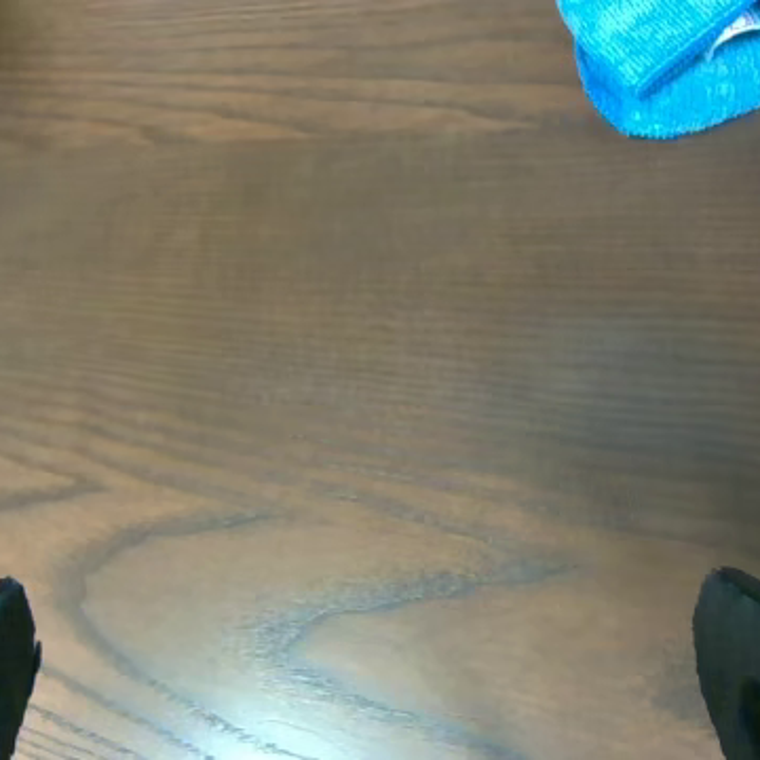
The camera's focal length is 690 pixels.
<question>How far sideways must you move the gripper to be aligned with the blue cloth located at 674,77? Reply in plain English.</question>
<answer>The left-right offset of the blue cloth located at 674,77 with respect to the end effector is 4.8 inches to the right.</answer>
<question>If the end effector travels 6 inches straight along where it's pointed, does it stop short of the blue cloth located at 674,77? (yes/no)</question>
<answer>yes</answer>
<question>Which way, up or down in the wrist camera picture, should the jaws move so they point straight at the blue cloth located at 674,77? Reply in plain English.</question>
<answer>To aim directly at the blue cloth located at 674,77, the end effector must shift, in its own camera frame, up.</answer>
